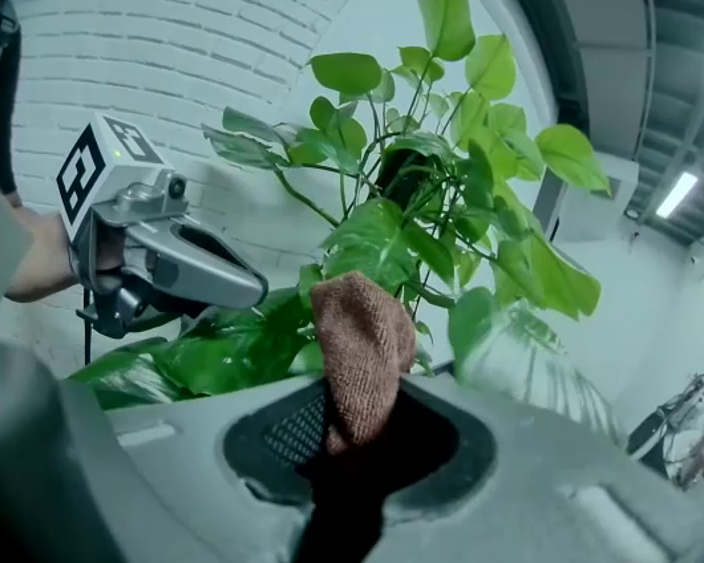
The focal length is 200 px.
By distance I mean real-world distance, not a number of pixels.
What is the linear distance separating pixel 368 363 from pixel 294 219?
568 mm

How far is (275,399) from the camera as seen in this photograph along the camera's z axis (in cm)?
7.1

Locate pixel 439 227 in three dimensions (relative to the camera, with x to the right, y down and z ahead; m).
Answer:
(0.149, -0.092, 0.316)

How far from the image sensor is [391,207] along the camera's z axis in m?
0.194

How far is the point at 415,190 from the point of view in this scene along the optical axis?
31.5cm

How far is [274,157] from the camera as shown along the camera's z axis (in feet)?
0.844

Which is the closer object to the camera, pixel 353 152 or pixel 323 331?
pixel 323 331

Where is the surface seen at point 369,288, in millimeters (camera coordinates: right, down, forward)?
(9, 4, 98)

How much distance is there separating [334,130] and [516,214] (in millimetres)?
362

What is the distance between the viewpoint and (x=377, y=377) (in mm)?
82

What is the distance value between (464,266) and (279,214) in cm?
53.9

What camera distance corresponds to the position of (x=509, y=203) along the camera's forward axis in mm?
145

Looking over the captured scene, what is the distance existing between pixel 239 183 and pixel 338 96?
368mm

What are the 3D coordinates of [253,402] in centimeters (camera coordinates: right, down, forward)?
(-3.7, 4.5, 6.5)

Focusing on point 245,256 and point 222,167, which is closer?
point 245,256

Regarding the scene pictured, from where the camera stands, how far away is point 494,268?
32.9 centimetres

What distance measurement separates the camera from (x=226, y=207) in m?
0.471

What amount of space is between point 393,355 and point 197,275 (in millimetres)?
126

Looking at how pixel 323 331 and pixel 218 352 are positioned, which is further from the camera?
pixel 218 352

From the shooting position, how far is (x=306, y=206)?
57.2 centimetres

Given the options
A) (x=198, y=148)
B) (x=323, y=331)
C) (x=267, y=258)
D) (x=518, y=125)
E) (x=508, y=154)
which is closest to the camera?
(x=323, y=331)

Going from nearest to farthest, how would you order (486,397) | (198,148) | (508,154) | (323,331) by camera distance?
(486,397)
(323,331)
(508,154)
(198,148)

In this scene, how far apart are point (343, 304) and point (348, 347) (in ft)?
0.071
